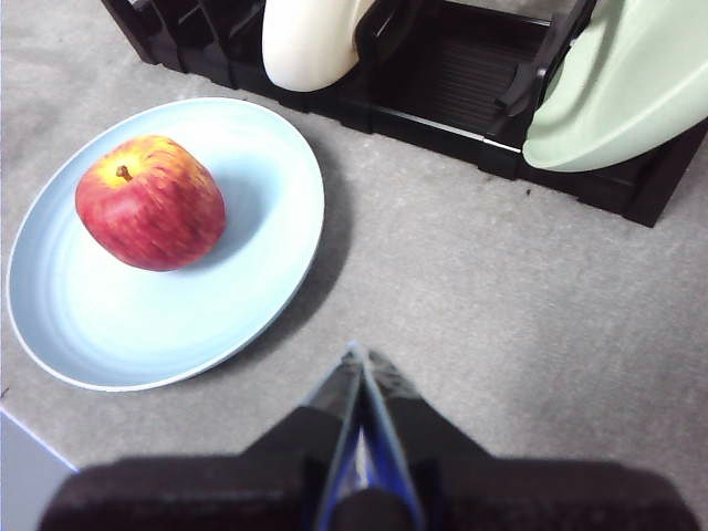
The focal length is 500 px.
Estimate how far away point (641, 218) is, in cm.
26.7
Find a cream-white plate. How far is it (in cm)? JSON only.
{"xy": [311, 38], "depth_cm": 23.9}
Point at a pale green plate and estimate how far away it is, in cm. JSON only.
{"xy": [625, 83], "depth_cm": 26.6}
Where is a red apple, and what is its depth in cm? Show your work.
Location: (151, 201)
Edge pixels: (103, 156), (203, 256)
Apparent size = √((203 − 103)² + (256 − 156)²) = 141 px
Actual size ≈ 7.4 cm
Distance = focal length × actual size / apparent size = 500 × 7.4 / 141 = 26.2 cm
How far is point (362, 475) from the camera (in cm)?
16.6
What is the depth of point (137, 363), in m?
0.275
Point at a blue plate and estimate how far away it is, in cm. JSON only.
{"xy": [267, 211], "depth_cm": 31.8}
